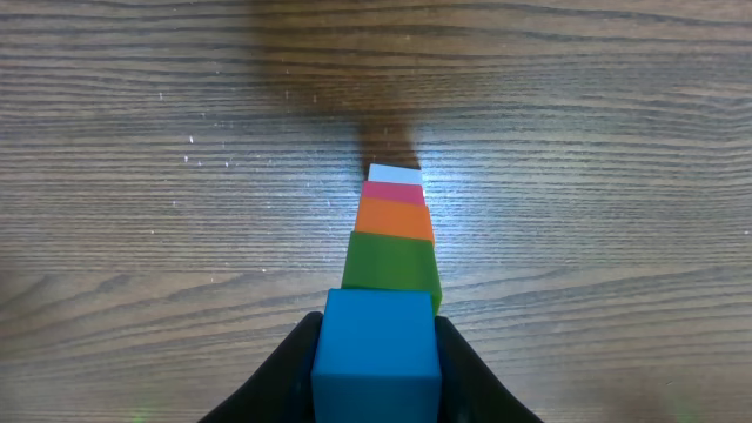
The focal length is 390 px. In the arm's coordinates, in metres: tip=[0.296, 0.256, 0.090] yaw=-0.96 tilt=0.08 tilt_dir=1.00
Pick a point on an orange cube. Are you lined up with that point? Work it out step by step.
Orange cube: at (394, 217)
Going straight down, the gripper lands at: (375, 333)
Offset right in the picture ≈ 0.005 m
Offset up in the picture ≈ 0.016 m
Picture right, in the arm's axes = (cos(yaw), sin(yaw)) = (cos(-0.96), sin(-0.96)) = (0.574, -0.819)
Picture up, in the arm's axes = (-sin(yaw), cos(yaw)) = (0.819, 0.574)
Move = offset right × picture right + offset up × picture up = 0.005 × (0.574, -0.819) + 0.016 × (0.819, 0.574) = (0.016, 0.005) m
Goal = tip + move = (0.296, 0.256) + (0.016, 0.005) = (0.312, 0.261) m
Distance to move = √(0.016² + 0.005²) = 0.017 m
Lined up (within 0.02 m)? 0.017 < 0.02, so yes
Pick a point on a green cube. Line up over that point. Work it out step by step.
Green cube: at (391, 261)
Going straight down, the gripper lands at: (375, 333)
Offset right in the picture ≈ 0.004 m
Offset up in the picture ≈ 0.014 m
Picture right, in the arm's axes = (cos(yaw), sin(yaw)) = (cos(-0.96), sin(-0.96)) = (0.574, -0.819)
Picture up, in the arm's axes = (-sin(yaw), cos(yaw)) = (0.819, 0.574)
Move = offset right × picture right + offset up × picture up = 0.004 × (0.574, -0.819) + 0.014 × (0.819, 0.574) = (0.014, 0.005) m
Goal = tip + move = (0.296, 0.256) + (0.014, 0.005) = (0.310, 0.261) m
Distance to move = √(0.014² + 0.005²) = 0.015 m
Already lined up (within 0.02 m)? 0.015 < 0.02, so yes
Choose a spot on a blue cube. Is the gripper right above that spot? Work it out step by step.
Blue cube: at (376, 351)
Going straight down, the gripper lands at: (375, 333)
Offset right in the picture ≈ 0.001 m
Offset up in the picture ≈ 0.012 m (as if seen from straight overhead; perspective puts the point's pixel below the landing spot)
Picture right, in the arm's axes = (cos(yaw), sin(yaw)) = (cos(-0.96), sin(-0.96)) = (0.574, -0.819)
Picture up, in the arm's axes = (-sin(yaw), cos(yaw)) = (0.819, 0.574)
Move = offset right × picture right + offset up × picture up = 0.001 × (0.574, -0.819) + 0.012 × (0.819, 0.574) = (0.010, 0.006) m
Goal = tip + move = (0.296, 0.256) + (0.010, 0.006) = (0.306, 0.262) m
Distance to move = √(0.010² + 0.006²) = 0.012 m
Lined up (within 0.02 m)? 0.012 < 0.02, so yes
